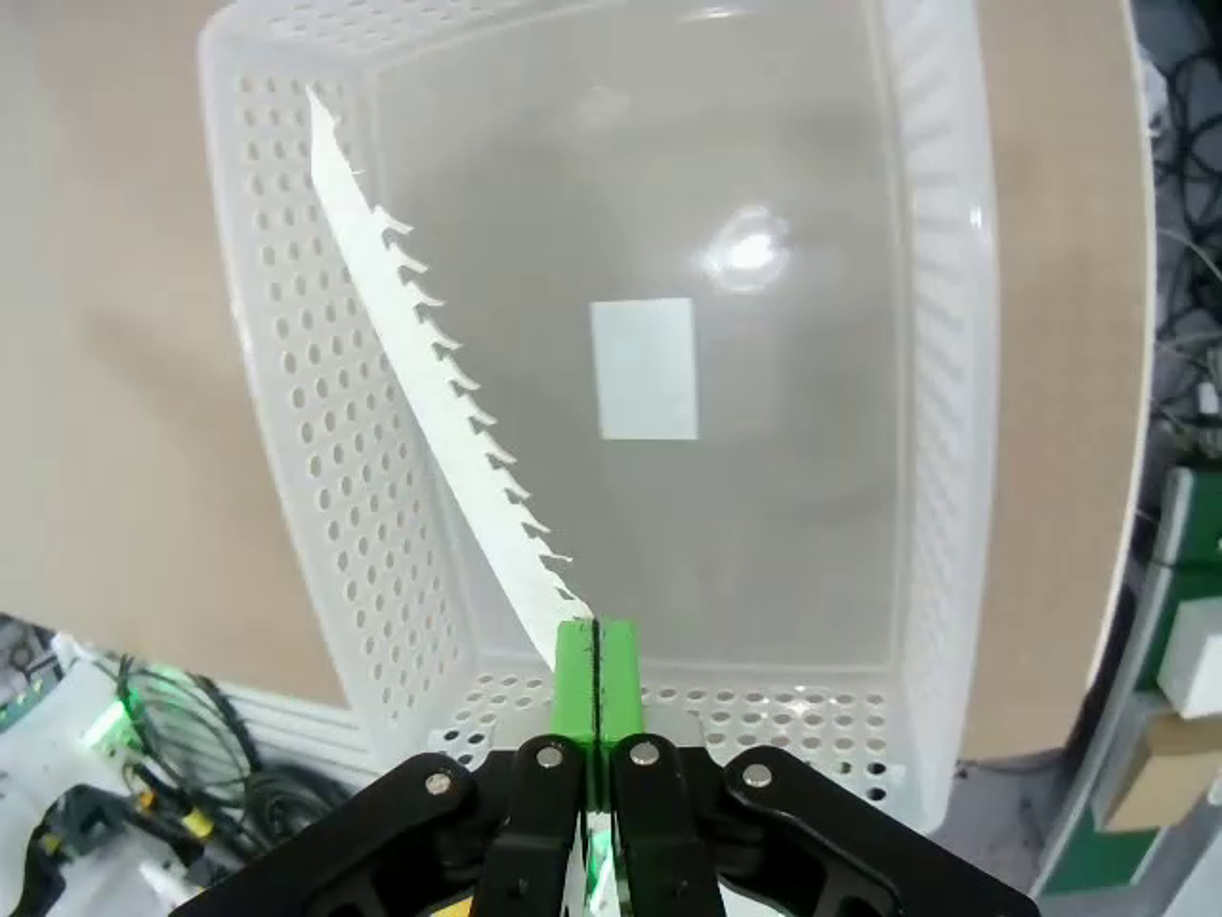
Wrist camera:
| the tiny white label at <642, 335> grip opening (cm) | 3.5 |
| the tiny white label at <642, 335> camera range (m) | 0.235 |
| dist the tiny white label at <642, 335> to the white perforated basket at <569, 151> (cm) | 6.8 |
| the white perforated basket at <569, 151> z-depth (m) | 0.218 |
